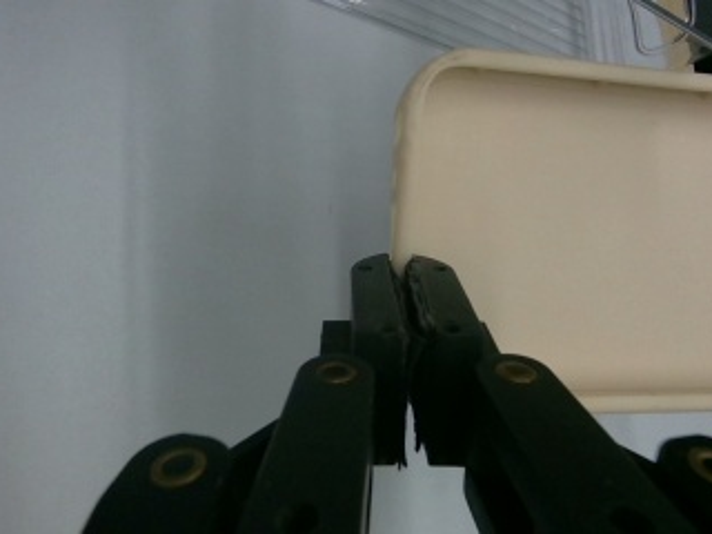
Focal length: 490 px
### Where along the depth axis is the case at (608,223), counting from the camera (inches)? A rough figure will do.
Approximately 4 in.

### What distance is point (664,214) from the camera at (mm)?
Point (664,214) sits about 102 mm away.

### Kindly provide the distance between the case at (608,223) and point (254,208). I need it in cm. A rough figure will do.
I'd say 12 cm.

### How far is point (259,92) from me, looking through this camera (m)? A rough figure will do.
About 0.19 m.

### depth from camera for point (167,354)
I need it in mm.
I'd say 160 mm.

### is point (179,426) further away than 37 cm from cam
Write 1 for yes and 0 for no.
0

